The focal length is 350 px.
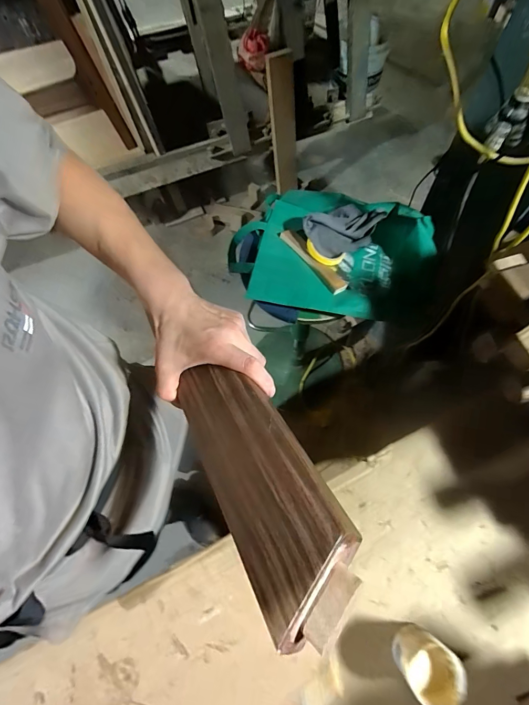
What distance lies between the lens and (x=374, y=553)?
1.697ft

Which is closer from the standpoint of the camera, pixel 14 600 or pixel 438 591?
pixel 14 600

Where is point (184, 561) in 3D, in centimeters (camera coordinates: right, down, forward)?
(-11.5, 30.9, 54.0)

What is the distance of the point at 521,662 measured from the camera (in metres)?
0.46

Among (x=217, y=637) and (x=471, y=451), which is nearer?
(x=217, y=637)

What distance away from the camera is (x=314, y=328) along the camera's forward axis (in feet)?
5.01

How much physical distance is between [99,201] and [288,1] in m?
1.46

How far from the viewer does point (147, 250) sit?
39.7cm

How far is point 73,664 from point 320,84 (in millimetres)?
2618

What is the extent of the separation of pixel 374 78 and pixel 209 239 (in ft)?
4.51

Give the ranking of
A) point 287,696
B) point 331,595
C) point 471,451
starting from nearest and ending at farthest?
point 331,595
point 287,696
point 471,451

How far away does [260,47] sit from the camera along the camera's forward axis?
4.115 ft

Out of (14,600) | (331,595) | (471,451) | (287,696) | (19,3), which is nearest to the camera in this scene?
(331,595)

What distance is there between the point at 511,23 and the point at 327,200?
423mm

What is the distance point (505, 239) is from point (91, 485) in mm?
803

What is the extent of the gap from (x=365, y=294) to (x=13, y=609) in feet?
2.18

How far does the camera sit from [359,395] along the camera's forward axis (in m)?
1.36

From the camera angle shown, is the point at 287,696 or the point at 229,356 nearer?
the point at 229,356

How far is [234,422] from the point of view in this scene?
32.8 cm

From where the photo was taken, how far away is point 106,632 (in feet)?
1.70

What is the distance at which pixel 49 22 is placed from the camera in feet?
4.15

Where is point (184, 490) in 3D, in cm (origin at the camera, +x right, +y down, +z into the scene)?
(-27.1, 48.1, 127.7)

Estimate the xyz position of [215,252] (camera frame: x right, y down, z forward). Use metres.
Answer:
(-0.229, -0.513, 1.753)
